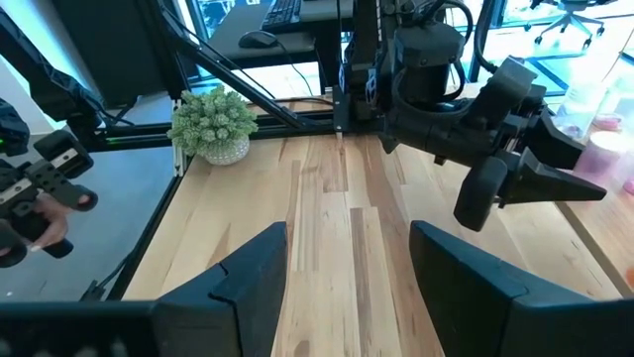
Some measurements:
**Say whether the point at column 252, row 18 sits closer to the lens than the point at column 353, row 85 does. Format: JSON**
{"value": false}

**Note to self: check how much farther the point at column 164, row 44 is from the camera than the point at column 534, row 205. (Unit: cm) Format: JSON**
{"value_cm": 7.9}

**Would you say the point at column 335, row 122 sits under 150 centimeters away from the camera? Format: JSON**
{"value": true}

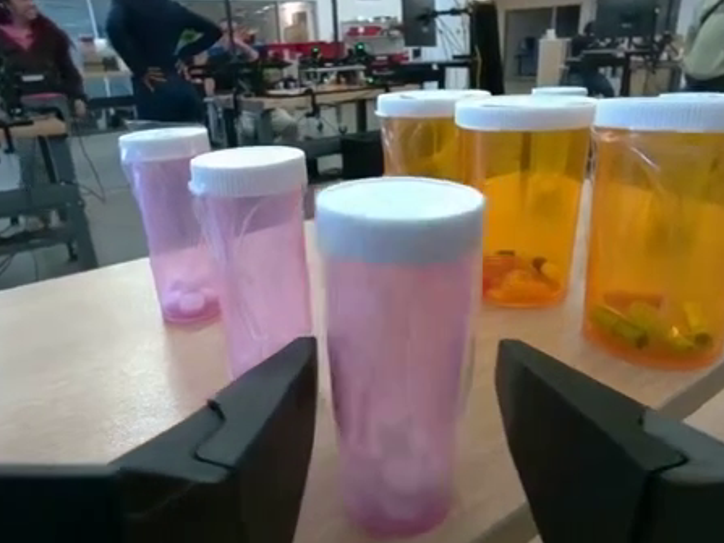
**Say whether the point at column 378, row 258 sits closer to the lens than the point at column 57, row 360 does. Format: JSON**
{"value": true}

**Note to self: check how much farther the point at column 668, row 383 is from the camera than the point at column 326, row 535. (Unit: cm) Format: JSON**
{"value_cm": 3.9}

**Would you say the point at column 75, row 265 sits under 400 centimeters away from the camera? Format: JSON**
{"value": true}

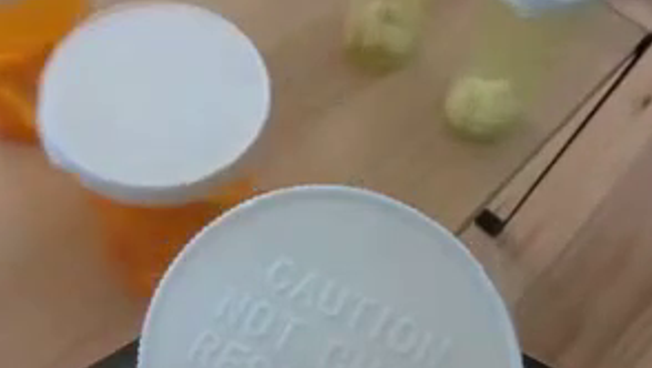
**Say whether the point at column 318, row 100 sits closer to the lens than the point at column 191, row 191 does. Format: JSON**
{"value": false}

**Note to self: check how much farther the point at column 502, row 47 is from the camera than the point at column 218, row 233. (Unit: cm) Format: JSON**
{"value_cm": 10.4}

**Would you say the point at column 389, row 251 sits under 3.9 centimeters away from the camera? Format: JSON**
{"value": false}

